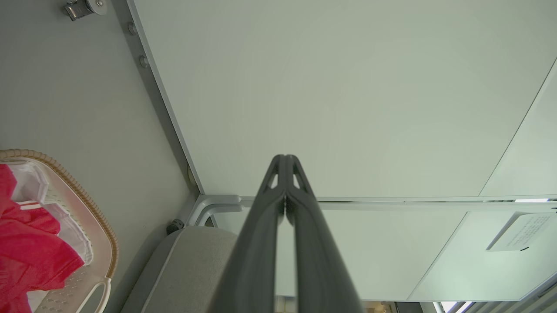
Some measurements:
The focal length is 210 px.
Query: Not the pixel distance, the real one: how far is the spot at pixel (234,204) from the spot at pixel (457,141)? Report lengths in cm. Format: JSON
Result: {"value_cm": 87.0}
Query: Quick one: the spot at pixel (114,182) or the spot at pixel (234,204), which is farther out from the camera? Format: JSON
Result: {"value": "spot at pixel (234,204)"}
Query: In this picture, how far from the camera is the spot at pixel (488,98)? Report lengths in cm. Format: JSON
Result: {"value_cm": 60.2}
Query: Distance of the spot at pixel (513,194) relative to the spot at pixel (204,50)? Report lengths in cm. Format: JSON
Result: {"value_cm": 125.2}
Query: Find the depth of the spot at pixel (513,194). Report lengths in cm. Format: JSON
Result: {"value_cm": 78.8}
Query: i need the depth for the spot at pixel (457,141)
Report lengths in cm. Format: JSON
Result: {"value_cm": 68.7}
Query: Roughly how far is the spot at pixel (114,182) from the spot at pixel (488,98) in the actual scene? Report lengths in cm. Format: JSON
Result: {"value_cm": 113.2}
